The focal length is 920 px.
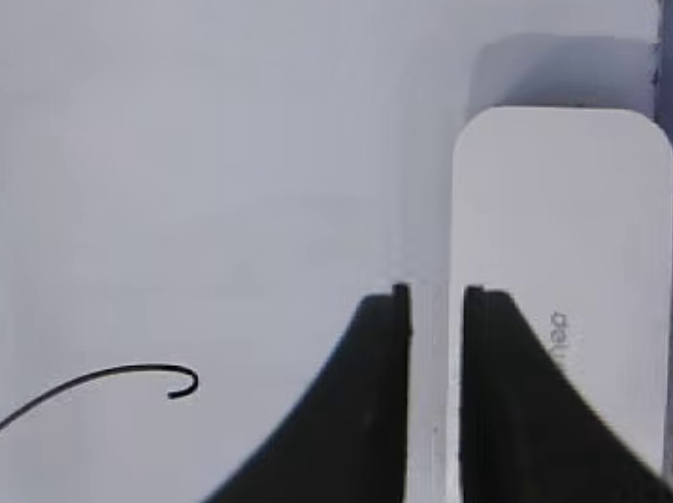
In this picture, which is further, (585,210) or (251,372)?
(251,372)

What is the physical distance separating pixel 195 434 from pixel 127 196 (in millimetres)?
82

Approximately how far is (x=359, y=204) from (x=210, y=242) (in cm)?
4.9

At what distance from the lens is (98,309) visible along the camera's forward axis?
31.3cm

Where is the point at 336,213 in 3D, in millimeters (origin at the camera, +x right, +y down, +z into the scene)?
(0, -12, 291)

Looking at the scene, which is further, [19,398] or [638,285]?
[19,398]

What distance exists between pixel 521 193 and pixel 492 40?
0.047 m

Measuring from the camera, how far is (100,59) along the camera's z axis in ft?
0.951

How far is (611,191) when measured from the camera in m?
0.254

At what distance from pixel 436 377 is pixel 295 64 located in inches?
4.26

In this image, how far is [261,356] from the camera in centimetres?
30.8

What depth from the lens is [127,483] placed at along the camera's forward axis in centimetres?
32.8

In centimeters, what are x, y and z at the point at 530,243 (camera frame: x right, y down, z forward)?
(5.6, -0.2, 26.2)

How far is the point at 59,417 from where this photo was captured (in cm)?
32.6

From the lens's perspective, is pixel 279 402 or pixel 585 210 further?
pixel 279 402

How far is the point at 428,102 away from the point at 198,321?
0.103 meters

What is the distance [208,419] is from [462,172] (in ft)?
0.404

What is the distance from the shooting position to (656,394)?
26.5 centimetres

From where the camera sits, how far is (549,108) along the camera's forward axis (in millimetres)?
248

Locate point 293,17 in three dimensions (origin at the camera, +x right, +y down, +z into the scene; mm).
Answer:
(-13, -70, 276)

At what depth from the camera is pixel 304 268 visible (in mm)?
297
